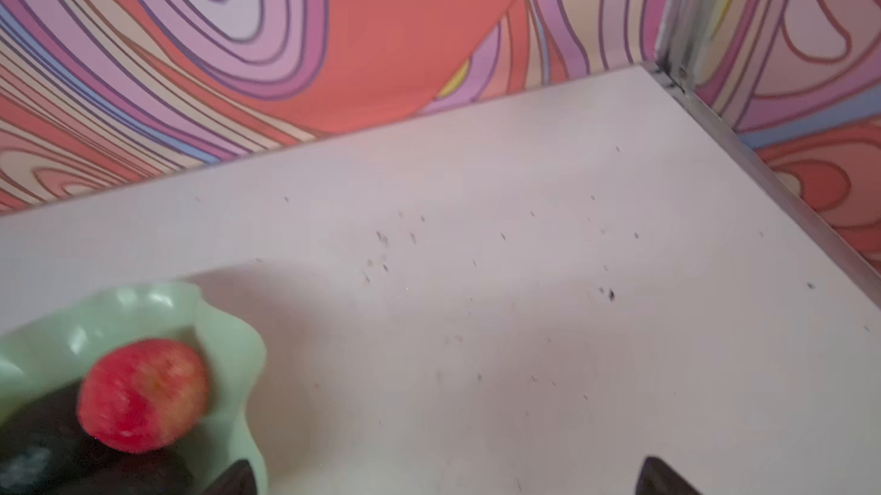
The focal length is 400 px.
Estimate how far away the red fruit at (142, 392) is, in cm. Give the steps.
Real size: about 5.5 cm
Edge pixels: (123, 346), (164, 446)
Size in the image = sqrt((164 - 123)^2 + (446 - 346)^2) = 108 px
Distance = focal length * real size / size in the image = 400 * 5.5 / 108 = 20.4 cm
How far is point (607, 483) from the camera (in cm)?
21.2
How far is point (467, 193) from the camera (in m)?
0.360
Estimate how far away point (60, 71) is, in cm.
40.1
